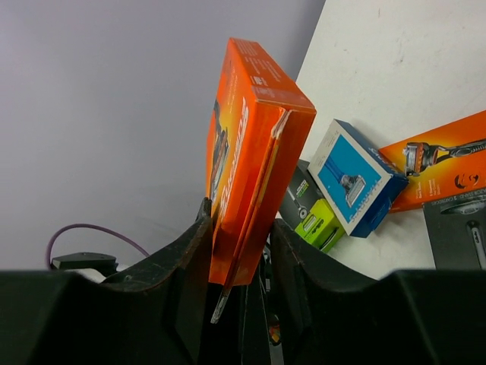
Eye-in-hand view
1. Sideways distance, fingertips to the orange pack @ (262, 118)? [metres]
Should be 0.010 meters right.
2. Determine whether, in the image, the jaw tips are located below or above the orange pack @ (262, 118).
The jaw tips appear below the orange pack @ (262, 118) in the image.
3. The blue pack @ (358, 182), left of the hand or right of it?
I'd say right.
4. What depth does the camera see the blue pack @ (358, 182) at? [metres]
It's about 0.453 meters away.
